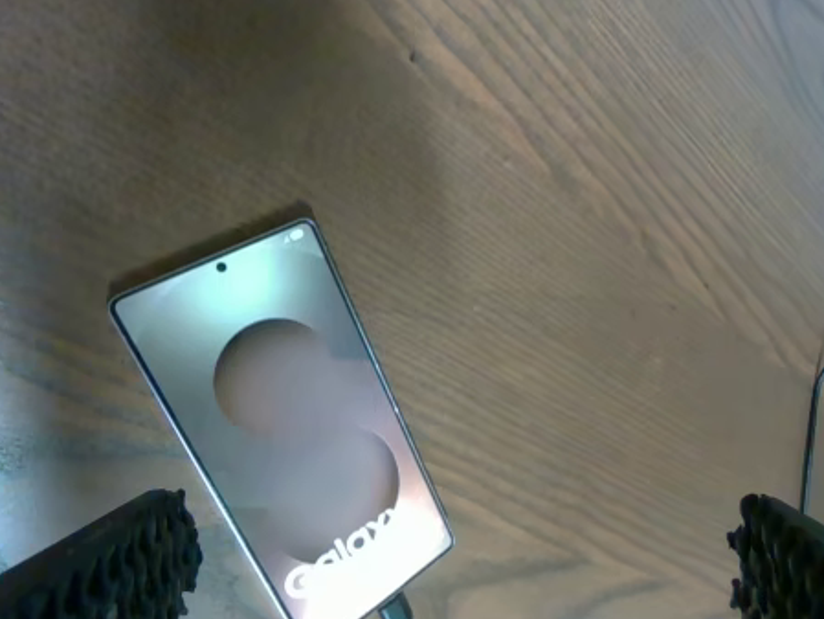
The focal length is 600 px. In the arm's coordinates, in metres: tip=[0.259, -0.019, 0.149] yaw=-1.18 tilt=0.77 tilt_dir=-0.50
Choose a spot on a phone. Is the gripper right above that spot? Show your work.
Phone: at (243, 331)
Where the gripper would land: (221, 406)
Error right in the image ≈ 0.007 m
Error up in the image ≈ 0.027 m
Image right, in the arm's axes = (cos(yaw), sin(yaw)) = (cos(-1.18), sin(-1.18)) = (0.381, -0.925)
Image up, in the arm's axes = (-sin(yaw), cos(yaw)) = (0.925, 0.381)
Move = error right × image right + error up × image up = 0.007 × (0.381, -0.925) + 0.027 × (0.925, 0.381) = (0.028, 0.004) m
Target = tip + move = (0.259, -0.019) + (0.028, 0.004) = (0.287, -0.015) m
Distance to move = √(0.028² + 0.004²) = 0.028 m
Lined up (within 0.02 m)? 0.028 ≥ 0.02, so no
